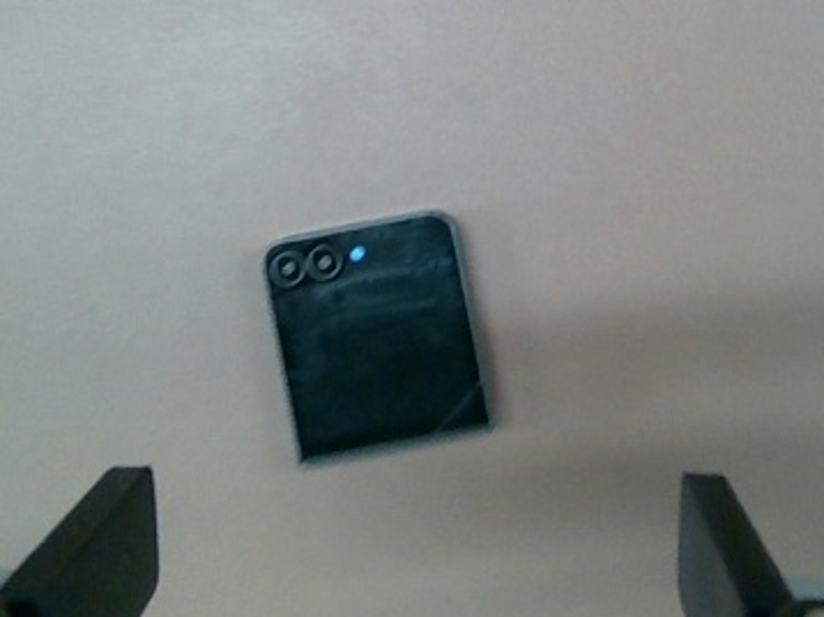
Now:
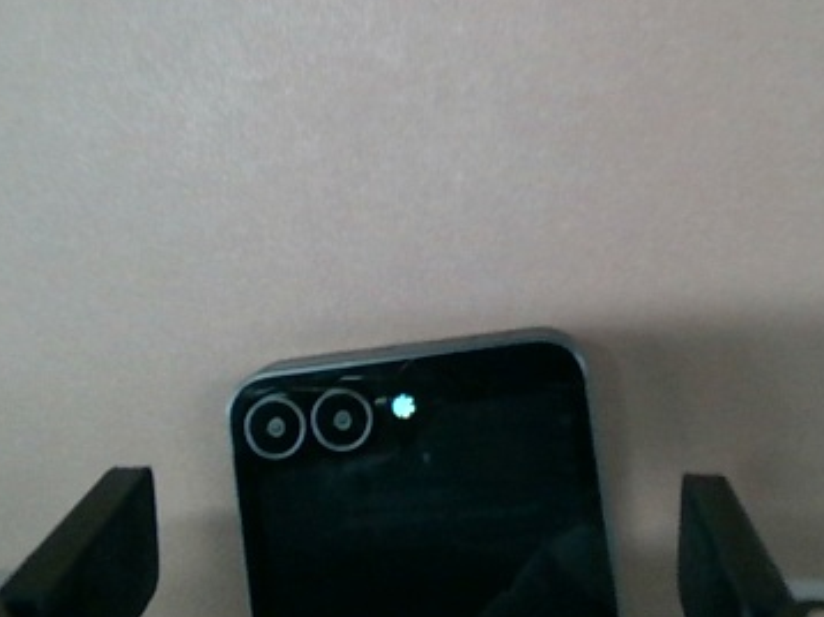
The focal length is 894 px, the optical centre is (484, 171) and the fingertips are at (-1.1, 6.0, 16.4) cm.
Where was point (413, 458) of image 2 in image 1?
[364, 281]
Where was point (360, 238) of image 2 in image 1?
[328, 167]
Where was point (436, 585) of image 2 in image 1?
[383, 353]
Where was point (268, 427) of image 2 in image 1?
[283, 269]
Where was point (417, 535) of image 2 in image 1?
[371, 325]
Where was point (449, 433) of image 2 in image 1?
[385, 269]
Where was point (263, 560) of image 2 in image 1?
[288, 342]
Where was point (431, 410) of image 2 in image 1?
[373, 255]
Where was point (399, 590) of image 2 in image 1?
[363, 356]
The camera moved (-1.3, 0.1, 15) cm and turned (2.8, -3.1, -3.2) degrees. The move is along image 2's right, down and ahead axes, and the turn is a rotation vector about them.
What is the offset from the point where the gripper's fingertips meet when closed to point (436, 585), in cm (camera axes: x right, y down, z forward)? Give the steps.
Match in image 1: (383, 353)
Lens distortion: small
Without the rotation = (383, 353) rotated by (-2.8, 3.1, 3.2) degrees = (420, 393)
Shift in y = 393 - 585 = -192 px
Pixels from centre = 393 - 171 = 222 px
Depth = (focal length * move down - pixels from centre * move ahead) / shift = (894 * 0.1 - 222 * 15) / (-192) = (89.4 - 3330) / (-192) = -3240.6 / (-192) = 16.9 cm
Right of the camera = (x - centre x) * depth / focal length = (436 - 484) * 16.9 / 894 = -0.9 cm
Down from the camera = (y - centre y) * depth / focal length = (585 - 171) * 16.9 / 894 = 7.8 cm
From the fingertips = (right, down, depth) - fingertips = (-0.9, 7.8, 16.9) - (-1.1, 6.0, 16.4) = (0.2, 1.8, 0.5) cm
Would closing now pinch that exact spot? no
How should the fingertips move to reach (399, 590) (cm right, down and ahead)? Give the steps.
Match in image 1: (363, 356)
Lens distortion: small
Without the rotation = (363, 356) rotated by (-2.8, 3.1, 3.2) degrees = (399, 395)
Shift in y = 395 - 590 = -195 px
Pixels from centre = 395 - 171 = 224 px
Depth = (focal length * move down - pixels from centre * move ahead) / shift = (894 * 0.1 - 224 * 15) / (-195) = (89.4 - 3360) / (-195) = -3270.6 / (-195) = 16.8 cm
Right of the camera = (x - centre x) * depth / focal length = (399 - 484) * 16.8 / 894 = -1.6 cm
Down from the camera = (y - centre y) * depth / focal length = (590 - 171) * 16.8 / 894 = 7.9 cm
From the fingertips = (right, down, depth) - fingertips = (-1.6, 7.9, 16.8) - (-1.1, 6.0, 16.4) = (-0.5, 1.9, 0.4) cm
Would closing now pinch that exact spot? no
